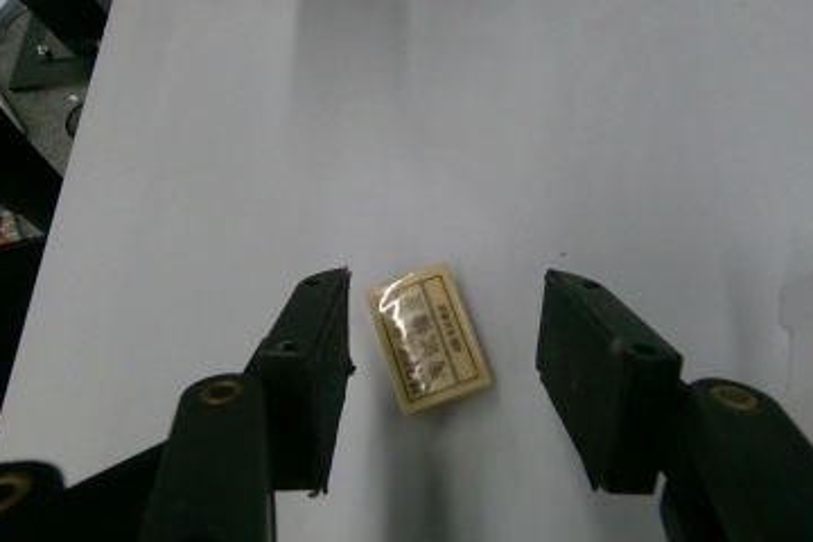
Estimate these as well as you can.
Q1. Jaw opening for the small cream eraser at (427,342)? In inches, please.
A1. about 0.9 in

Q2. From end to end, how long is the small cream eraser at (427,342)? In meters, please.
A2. about 0.033 m

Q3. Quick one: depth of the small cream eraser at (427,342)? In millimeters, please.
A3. about 119 mm

